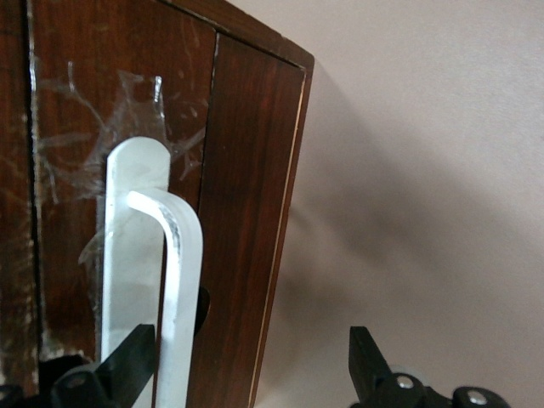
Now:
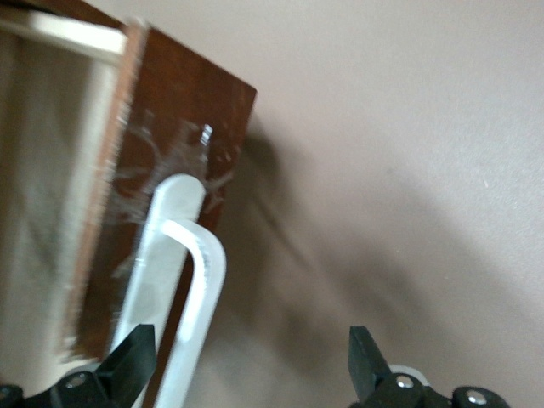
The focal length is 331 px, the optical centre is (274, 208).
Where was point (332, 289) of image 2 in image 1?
[472, 295]
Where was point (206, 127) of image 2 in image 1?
moved
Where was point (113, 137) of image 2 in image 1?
moved
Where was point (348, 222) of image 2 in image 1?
[489, 213]
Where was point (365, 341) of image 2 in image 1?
on the gripper
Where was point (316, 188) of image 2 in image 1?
[439, 174]
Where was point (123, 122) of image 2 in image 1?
moved
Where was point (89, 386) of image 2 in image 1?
on the gripper
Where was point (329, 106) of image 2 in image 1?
[450, 67]
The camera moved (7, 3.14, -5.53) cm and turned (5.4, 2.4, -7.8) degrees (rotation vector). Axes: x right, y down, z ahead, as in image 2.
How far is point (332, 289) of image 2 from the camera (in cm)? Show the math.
Same point in image 1: (472, 295)
Lens distortion: small
With the camera's turn undone = (472, 295) rotated by (-5.4, -2.4, 7.8) degrees = (444, 353)
Parallax in x = 444 − 332 = 112 px
Pixels from centre = 444 − 274 = 170 px
Depth = (focal length × move right − pixels from centre × move ahead) / parallax = (331 × 7 − 170 × (-5.53)) / 112 = (2317 − (-940.1)) / 112 = 3257.1 / 112 = 29.1 cm
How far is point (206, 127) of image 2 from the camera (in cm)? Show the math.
Same point in image 1: it moved, so can't triangulate
Depth by eye ≈ 17.9 cm
